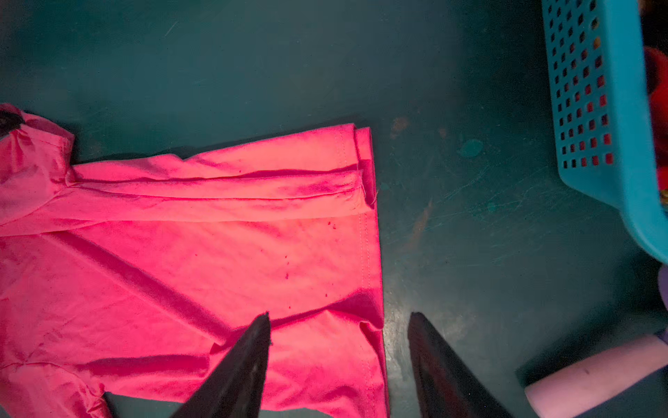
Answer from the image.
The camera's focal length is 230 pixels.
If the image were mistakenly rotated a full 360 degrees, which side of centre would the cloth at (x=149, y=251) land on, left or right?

Left.

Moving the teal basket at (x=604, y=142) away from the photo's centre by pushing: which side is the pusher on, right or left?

Left.

